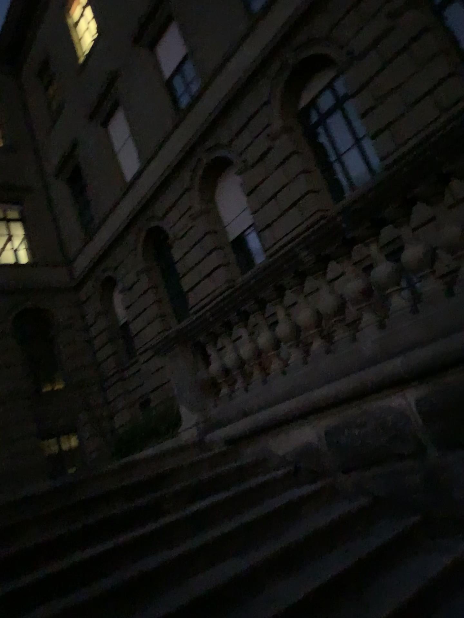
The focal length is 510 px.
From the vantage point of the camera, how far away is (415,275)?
10.9 ft

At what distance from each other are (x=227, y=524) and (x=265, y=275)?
1956mm

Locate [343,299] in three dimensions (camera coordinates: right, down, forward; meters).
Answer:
(0.83, -0.02, 3.81)

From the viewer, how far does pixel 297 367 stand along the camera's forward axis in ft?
13.6

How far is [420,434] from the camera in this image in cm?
313

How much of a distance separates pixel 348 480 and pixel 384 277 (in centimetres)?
141

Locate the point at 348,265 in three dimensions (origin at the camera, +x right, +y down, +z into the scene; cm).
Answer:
(85, -27, 372)

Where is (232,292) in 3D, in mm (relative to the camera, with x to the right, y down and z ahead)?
(11, -93, 4609)

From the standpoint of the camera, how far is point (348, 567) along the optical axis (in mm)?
2721

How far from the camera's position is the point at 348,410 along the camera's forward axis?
359 centimetres

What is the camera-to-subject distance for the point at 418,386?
314cm

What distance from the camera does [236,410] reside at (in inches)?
183

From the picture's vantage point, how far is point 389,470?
3.31 m

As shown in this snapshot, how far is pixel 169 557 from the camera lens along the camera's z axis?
2838 mm
